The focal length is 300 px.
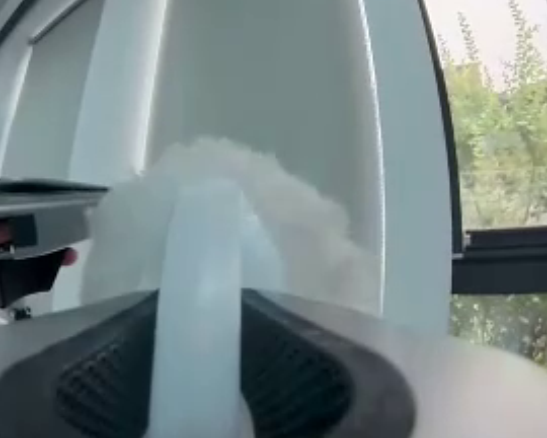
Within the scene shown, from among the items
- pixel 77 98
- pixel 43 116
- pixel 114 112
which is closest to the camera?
pixel 114 112

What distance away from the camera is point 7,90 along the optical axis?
1662mm

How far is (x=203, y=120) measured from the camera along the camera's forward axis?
85.8cm

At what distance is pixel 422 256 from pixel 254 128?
514 millimetres

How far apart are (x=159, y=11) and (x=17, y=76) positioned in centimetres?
170.3

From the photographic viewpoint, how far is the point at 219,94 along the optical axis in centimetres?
83.5

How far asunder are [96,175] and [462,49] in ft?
3.650

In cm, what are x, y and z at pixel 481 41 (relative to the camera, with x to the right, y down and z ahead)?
(55.9, -41.2, 65.4)

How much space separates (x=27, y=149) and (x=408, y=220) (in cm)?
201.2

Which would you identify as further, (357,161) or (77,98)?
(77,98)

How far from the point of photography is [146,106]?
97.2cm

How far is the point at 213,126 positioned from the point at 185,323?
2.694 ft

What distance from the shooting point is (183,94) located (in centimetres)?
90.3

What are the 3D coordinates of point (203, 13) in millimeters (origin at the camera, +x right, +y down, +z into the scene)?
(-224, -704, 881)

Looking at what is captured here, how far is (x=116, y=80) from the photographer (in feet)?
2.815

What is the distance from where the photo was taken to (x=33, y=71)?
160.8 centimetres

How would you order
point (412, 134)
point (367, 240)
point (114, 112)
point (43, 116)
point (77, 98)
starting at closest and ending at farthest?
point (412, 134)
point (367, 240)
point (114, 112)
point (77, 98)
point (43, 116)

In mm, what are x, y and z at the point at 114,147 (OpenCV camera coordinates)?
(-510, -216, 883)

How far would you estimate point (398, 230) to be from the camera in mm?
449

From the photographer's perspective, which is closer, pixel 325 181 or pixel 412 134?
pixel 412 134

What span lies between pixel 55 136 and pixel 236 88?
114.3cm

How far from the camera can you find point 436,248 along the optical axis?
42.6 centimetres

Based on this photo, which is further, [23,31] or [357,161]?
[23,31]
